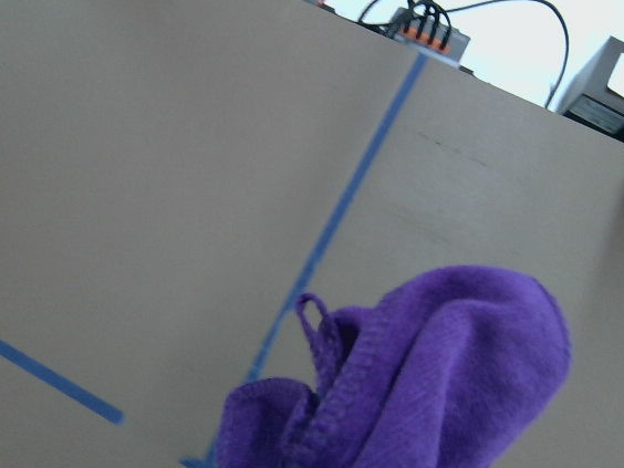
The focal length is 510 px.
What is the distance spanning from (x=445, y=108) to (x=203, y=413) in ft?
1.08

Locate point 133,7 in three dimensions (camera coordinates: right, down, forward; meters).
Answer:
(-0.172, -0.218, 0.487)

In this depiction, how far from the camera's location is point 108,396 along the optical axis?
0.39 meters

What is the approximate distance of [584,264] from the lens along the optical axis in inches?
16.68

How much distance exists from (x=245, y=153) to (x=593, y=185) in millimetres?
304

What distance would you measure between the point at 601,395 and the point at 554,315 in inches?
12.08

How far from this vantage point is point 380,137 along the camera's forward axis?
453mm

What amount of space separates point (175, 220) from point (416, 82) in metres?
0.25

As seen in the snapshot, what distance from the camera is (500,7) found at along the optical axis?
0.61 meters

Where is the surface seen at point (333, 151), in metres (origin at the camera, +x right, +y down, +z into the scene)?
(0.019, -0.073, 0.449)

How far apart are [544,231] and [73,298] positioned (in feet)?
1.28

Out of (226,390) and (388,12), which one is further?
(388,12)

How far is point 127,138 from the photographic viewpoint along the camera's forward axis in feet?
1.47

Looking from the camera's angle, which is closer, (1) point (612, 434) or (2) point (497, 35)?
(1) point (612, 434)

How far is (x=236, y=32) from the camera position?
0.48 m

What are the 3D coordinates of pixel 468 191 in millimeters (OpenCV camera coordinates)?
(135, -36, 440)

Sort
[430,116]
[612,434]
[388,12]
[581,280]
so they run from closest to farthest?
[612,434] < [581,280] < [430,116] < [388,12]

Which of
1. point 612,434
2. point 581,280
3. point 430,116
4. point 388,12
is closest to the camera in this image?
point 612,434

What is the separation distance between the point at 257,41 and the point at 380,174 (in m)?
0.17

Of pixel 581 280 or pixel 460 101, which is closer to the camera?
pixel 581 280

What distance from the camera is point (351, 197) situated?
0.44m

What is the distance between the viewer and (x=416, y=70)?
472 mm

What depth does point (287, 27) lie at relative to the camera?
482 mm
